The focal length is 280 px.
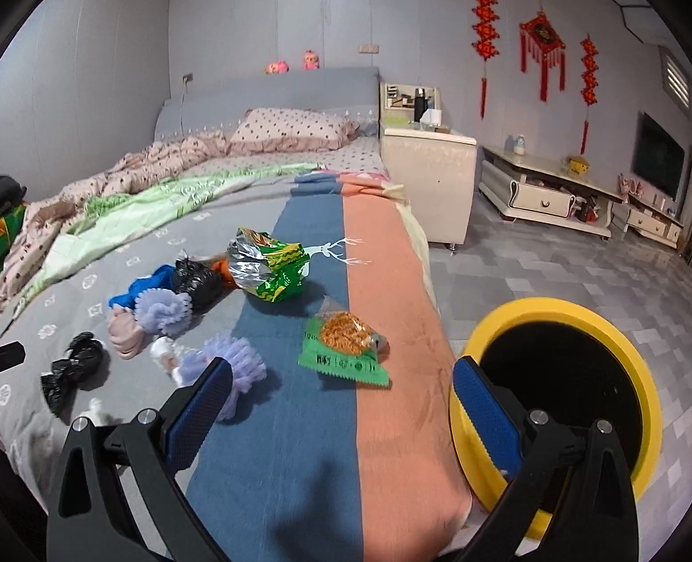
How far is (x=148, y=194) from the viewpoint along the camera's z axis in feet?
2.423

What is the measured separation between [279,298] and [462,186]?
118.6 cm

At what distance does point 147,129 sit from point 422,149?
236.8cm

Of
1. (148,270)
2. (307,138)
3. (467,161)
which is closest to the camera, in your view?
(148,270)

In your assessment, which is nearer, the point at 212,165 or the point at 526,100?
the point at 212,165

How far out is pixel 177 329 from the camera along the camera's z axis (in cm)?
28.0

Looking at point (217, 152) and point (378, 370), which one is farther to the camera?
point (217, 152)

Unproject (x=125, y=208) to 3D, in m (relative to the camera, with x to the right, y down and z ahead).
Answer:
(-0.742, -0.245, 0.675)

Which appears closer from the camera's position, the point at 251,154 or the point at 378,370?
the point at 378,370

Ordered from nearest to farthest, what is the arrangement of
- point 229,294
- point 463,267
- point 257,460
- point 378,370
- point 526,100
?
point 257,460
point 378,370
point 229,294
point 463,267
point 526,100

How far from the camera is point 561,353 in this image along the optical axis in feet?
0.856

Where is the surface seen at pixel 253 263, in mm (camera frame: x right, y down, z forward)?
(-102, -19, 290)

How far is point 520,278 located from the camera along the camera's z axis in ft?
3.973

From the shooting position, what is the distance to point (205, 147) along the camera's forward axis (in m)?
1.462

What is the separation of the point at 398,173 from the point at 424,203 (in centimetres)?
19.8

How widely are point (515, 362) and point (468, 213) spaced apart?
45.13 inches

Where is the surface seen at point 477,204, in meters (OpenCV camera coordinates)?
(1.061, -0.615, 1.969)

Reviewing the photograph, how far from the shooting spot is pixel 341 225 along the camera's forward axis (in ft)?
1.561

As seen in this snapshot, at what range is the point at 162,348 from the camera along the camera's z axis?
8.26 inches

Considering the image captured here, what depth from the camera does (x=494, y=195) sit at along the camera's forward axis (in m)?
1.903

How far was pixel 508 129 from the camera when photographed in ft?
6.121

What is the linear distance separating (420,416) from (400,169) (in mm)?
1171

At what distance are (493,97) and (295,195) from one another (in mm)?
2249
